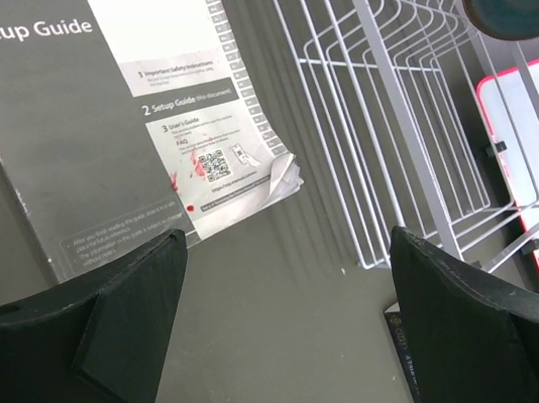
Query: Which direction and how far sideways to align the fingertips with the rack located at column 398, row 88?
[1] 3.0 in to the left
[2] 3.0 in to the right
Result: 2
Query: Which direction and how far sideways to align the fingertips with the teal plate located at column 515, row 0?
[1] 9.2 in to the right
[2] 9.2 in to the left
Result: 1
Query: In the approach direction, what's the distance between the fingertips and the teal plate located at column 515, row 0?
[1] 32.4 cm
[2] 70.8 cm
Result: 1
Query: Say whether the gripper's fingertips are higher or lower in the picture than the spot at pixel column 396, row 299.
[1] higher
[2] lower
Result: 1
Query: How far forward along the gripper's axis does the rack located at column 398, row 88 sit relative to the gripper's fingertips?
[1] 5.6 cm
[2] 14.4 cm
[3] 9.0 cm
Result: 2
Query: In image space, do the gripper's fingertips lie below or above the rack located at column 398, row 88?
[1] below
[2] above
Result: 1
